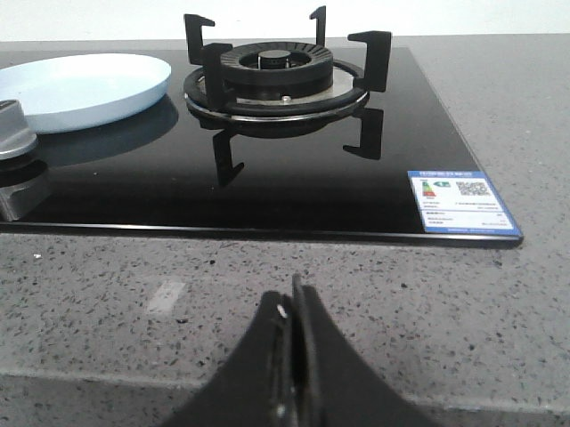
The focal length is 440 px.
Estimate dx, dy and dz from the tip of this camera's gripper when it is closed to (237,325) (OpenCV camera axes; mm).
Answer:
(-22, 19, 66)

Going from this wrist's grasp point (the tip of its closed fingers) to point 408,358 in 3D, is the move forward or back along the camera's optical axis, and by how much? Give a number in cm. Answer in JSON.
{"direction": "forward", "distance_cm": 4.9}

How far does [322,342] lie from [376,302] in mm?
113

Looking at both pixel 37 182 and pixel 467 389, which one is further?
pixel 37 182

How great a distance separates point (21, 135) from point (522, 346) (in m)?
0.315

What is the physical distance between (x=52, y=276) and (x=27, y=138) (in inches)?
5.31

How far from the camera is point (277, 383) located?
73 mm

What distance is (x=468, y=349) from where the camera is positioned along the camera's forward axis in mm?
169

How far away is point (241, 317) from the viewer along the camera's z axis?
18.6 centimetres

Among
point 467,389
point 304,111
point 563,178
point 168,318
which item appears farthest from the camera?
point 304,111

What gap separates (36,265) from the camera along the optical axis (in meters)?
0.220

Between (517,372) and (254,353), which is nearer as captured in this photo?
(254,353)

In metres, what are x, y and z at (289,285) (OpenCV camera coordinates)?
(0.004, 0.038, 0.202)

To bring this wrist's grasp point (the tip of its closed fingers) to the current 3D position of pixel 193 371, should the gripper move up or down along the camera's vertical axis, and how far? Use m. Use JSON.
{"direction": "down", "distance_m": 0.031}

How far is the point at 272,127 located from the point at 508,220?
18.7 centimetres

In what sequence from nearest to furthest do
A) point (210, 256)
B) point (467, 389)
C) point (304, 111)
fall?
1. point (467, 389)
2. point (210, 256)
3. point (304, 111)

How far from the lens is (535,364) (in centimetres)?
16.2

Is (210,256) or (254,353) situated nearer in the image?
(254,353)

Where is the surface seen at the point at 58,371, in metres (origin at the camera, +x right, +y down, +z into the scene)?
(-0.084, 0.063, 0.166)

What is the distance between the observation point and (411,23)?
2.139 ft

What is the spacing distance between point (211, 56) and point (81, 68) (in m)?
0.214

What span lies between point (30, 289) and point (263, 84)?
243 millimetres

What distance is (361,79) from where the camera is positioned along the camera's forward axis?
0.386 m

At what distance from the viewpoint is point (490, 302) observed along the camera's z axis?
7.44 inches

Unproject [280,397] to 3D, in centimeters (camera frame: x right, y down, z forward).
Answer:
(0.0, 3.1, 7.1)

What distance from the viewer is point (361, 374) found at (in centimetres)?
7.4

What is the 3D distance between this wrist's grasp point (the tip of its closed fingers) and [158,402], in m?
0.075
